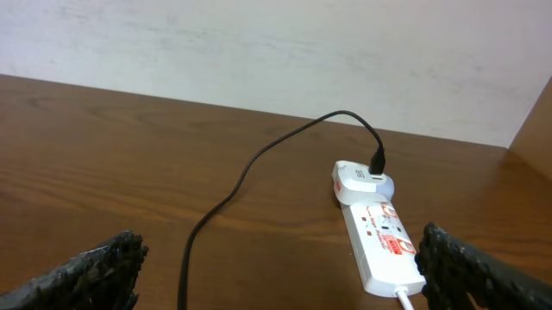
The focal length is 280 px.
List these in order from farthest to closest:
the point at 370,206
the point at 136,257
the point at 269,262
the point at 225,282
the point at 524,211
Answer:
the point at 524,211 → the point at 370,206 → the point at 269,262 → the point at 225,282 → the point at 136,257

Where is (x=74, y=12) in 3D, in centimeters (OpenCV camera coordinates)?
(-37.9, -26.9, 52.8)

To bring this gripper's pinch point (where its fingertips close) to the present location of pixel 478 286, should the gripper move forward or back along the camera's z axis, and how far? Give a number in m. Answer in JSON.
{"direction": "back", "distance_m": 0.029}

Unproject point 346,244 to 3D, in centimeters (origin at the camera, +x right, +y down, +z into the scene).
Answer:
(8.4, 10.5, 32.2)

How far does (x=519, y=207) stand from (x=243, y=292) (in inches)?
17.86

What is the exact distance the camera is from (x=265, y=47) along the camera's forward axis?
1.809 feet

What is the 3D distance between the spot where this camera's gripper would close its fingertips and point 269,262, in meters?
0.21

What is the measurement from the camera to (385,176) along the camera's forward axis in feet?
1.17

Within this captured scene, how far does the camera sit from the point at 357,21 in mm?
524

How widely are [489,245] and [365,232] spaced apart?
18.2cm

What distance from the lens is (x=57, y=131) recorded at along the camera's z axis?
44.3 cm

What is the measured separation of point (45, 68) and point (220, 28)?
0.39 m

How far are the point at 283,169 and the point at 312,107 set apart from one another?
0.23 meters

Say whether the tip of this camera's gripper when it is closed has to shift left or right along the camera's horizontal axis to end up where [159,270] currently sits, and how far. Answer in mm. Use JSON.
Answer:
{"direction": "left", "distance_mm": 108}

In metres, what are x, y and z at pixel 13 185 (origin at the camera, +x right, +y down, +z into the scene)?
(-0.310, 0.038, 0.331)

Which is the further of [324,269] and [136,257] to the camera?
[324,269]

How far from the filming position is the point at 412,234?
35.0 centimetres

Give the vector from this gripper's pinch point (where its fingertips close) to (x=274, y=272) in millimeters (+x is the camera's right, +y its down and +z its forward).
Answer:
(1, 84, 184)

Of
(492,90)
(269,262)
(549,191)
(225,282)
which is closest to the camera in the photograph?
(225,282)

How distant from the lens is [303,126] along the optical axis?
0.58m

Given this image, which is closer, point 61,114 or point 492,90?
point 61,114

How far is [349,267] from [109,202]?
284 millimetres

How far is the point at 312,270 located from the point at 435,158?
0.39 metres

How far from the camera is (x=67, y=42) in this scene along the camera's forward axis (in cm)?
55.6

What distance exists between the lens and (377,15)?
0.52 metres

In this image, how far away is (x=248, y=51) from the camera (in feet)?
1.82
